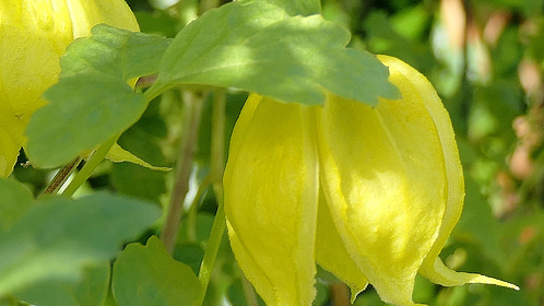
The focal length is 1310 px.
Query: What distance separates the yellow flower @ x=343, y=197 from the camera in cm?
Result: Around 17.7 centimetres.
